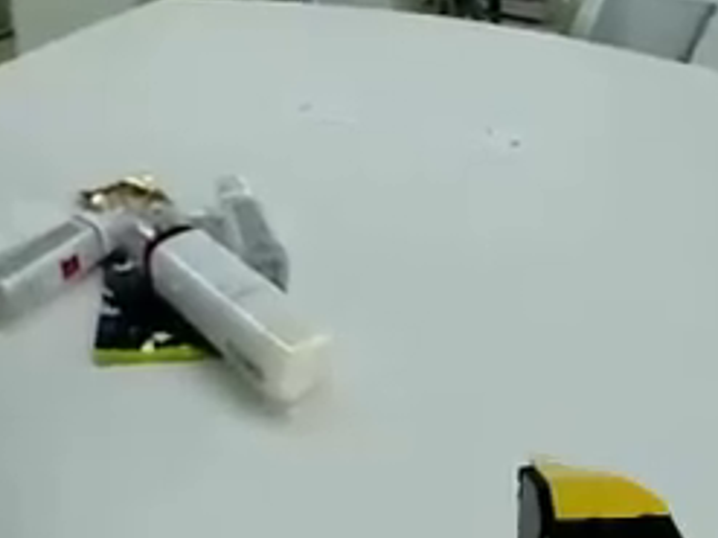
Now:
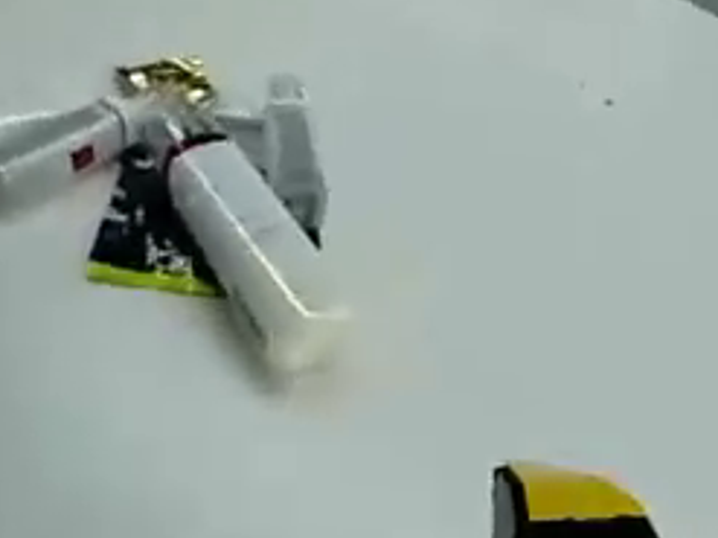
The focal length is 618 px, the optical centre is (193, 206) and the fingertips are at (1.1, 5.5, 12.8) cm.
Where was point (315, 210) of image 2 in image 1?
[280, 271]
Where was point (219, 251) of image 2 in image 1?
[207, 318]
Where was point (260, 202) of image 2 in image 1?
[234, 270]
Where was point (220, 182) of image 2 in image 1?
[197, 262]
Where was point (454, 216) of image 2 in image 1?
[399, 261]
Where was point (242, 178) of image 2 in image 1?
[215, 255]
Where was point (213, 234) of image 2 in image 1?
[198, 305]
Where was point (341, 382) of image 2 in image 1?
[336, 406]
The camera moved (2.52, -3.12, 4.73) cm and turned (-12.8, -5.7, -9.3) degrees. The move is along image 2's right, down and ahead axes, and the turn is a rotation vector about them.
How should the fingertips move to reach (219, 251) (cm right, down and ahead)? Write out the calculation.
In image 1: (207, 318)
Lens distortion: small
With the camera's turn undone = (207, 318) rotated by (12.8, 5.7, 9.3) degrees = (261, 185)
Parallax in y = 185 − 251 = -66 px
Pixels from centre = 185 − 206 = -21 px
Depth = (focal length × move down − pixels from centre × move ahead) / parallax = (618 × (-3.12) − (-21) × 4.73) / (-66) = (-1928.16 − (-99.33)) / (-66) = -1828.83 / (-66) = 27.7 cm
Right of the camera = (x − centre x) × depth / focal length = (219 − 193) × 27.7 / 618 = 1.2 cm
Down from the camera = (y − centre y) × depth / focal length = (251 − 206) × 27.7 / 618 = 2.0 cm
From the fingertips = (right, down, depth) − fingertips = (1.2, 2.0, 27.7) − (1.1, 5.5, 12.8) = (0.1, -3.5, 14.9) cm
Between the fingers? no
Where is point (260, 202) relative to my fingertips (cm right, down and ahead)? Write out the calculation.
In image 1: (234, 270)
Lens distortion: small
With the camera's turn undone = (234, 270) rotated by (12.8, 5.7, 9.3) degrees = (297, 143)
Parallax in y = 143 − 202 = -59 px
Pixels from centre = 143 − 206 = -63 px
Depth = (focal length × move down − pixels from centre × move ahead) / parallax = (618 × (-3.12) − (-63) × 4.73) / (-59) = (-1928.16 − (-297.99)) / (-59) = -1630.17 / (-59) = 27.6 cm
Right of the camera = (x − centre x) × depth / focal length = (260 − 193) × 27.6 / 618 = 3.0 cm
Down from the camera = (y − centre y) × depth / focal length = (202 − 206) × 27.6 / 618 = -0.2 cm
From the fingertips = (right, down, depth) − fingertips = (3.0, -0.2, 27.6) − (1.1, 5.5, 12.8) = (1.9, -5.7, 14.8) cm
Between the fingers? no
